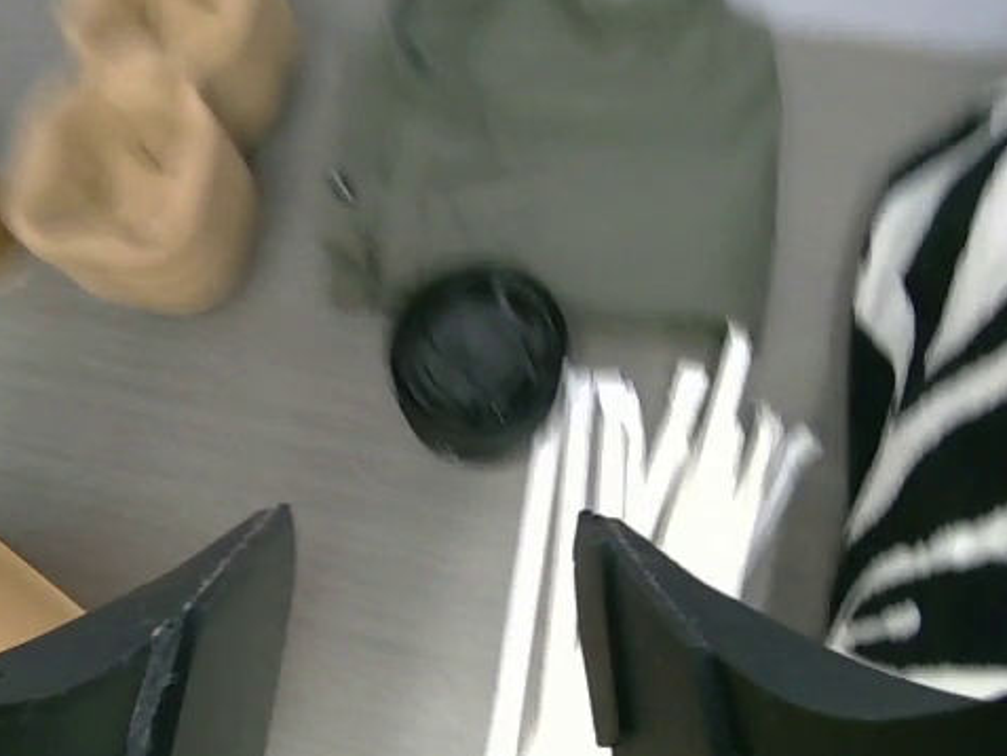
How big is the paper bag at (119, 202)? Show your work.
Real size ≈ 11.1 cm
Edge pixels: (39, 256), (222, 134)
Apparent size = √((222 - 39)² + (256 - 134)²) = 220 px
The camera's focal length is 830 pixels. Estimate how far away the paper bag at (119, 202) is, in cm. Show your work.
Distance from the camera = focal length × real size / apparent size = 830 × 11.1 / 220 = 41.9 cm
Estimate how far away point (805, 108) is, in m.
0.49
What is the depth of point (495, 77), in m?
0.48
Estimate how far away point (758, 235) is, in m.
0.45
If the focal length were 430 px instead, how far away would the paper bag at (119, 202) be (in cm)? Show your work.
Distance from the camera = focal length × real size / apparent size = 430 × 11.1 / 220 = 21.7 cm
